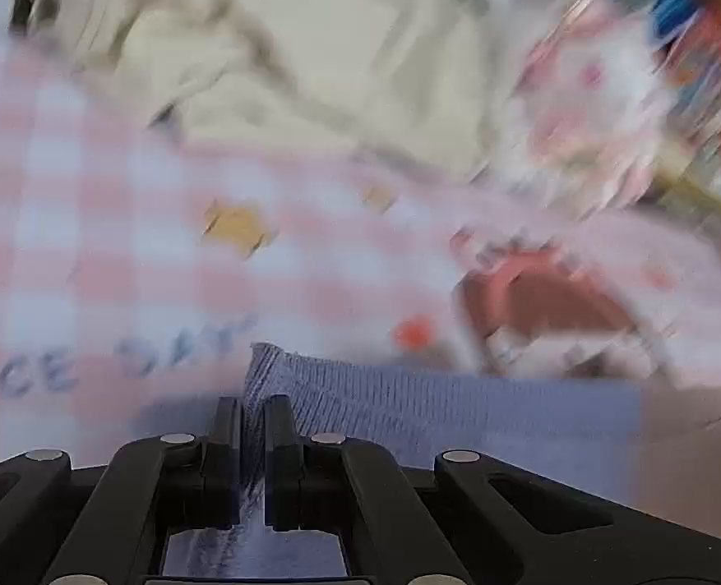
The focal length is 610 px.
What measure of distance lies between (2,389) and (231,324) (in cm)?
9.6

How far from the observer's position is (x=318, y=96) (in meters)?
0.364

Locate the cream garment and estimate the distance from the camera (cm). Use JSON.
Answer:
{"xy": [282, 57], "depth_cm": 34.6}

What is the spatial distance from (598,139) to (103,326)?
386mm

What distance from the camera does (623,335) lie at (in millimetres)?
397

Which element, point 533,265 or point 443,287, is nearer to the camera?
point 443,287

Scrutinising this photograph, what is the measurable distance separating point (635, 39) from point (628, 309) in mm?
200

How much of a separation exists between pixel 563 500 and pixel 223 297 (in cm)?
19.1

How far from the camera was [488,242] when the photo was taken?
393 mm

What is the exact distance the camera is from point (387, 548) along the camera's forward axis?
0.234 ft

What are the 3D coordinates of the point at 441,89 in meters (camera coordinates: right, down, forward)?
(0.058, -0.135, 0.398)

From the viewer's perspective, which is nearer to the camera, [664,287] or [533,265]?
[533,265]

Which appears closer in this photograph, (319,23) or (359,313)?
(359,313)

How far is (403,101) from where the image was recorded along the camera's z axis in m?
0.393

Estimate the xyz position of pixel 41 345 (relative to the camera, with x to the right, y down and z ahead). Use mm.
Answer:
(-110, 20, 193)

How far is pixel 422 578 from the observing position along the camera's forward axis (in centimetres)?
6.5

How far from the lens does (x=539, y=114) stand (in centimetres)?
42.7

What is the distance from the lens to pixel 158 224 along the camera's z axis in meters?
0.263

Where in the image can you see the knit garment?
(432, 410)
